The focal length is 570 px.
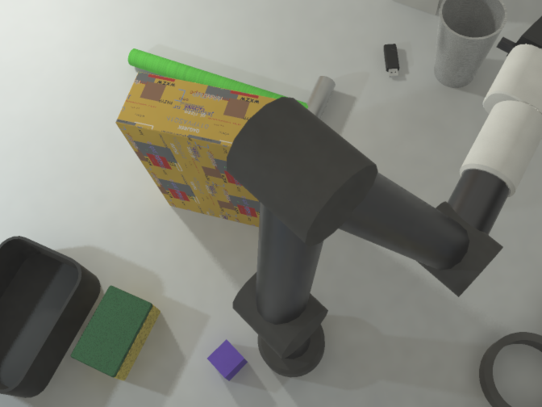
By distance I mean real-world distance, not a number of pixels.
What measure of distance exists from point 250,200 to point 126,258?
19.0 cm

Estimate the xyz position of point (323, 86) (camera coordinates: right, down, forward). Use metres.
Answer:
(0.071, -0.157, 0.759)

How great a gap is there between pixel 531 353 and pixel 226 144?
1.340 ft

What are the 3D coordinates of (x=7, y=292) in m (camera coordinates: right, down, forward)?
(-0.325, 0.110, 0.710)

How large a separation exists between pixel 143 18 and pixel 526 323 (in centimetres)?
68.0

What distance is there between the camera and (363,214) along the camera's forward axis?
0.332m

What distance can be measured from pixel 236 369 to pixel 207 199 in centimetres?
19.7

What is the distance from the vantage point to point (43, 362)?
2.091 ft

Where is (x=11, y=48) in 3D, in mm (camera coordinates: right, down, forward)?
(-393, -234, 871)

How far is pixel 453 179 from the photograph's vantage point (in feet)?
2.346

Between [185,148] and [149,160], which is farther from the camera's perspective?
[149,160]

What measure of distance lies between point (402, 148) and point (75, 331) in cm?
46.5

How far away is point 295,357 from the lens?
0.607 m

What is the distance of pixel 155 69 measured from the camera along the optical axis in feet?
2.646

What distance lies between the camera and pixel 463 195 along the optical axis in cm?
48.6

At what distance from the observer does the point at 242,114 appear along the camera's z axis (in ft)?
1.775

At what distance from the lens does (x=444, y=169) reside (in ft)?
2.368

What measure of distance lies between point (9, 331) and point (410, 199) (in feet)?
1.762

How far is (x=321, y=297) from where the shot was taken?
67.2 cm
